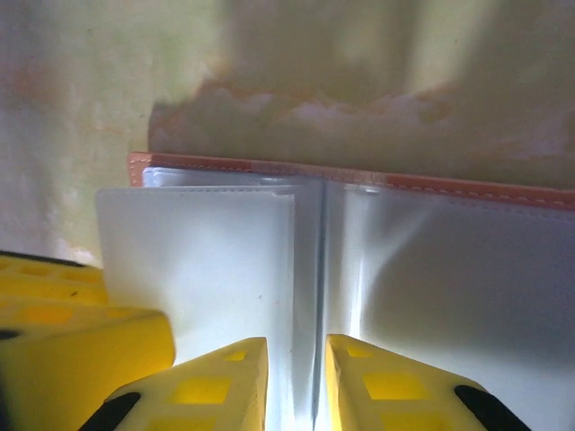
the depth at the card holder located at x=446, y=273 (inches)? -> Roughly 3.4 inches.
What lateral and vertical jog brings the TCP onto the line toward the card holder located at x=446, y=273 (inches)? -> Right: 1.4 inches, up: 0.9 inches.
